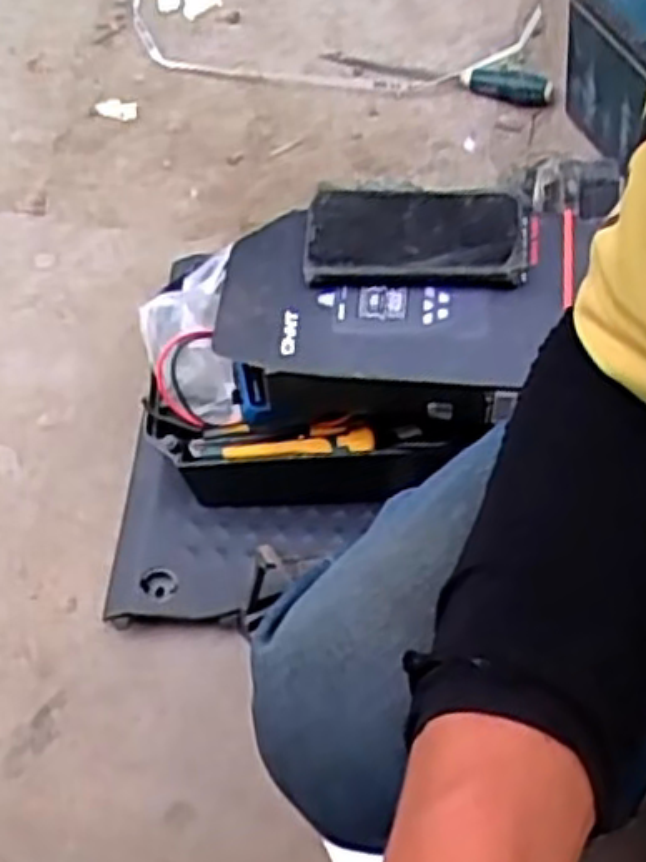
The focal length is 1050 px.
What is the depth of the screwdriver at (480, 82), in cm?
119.6
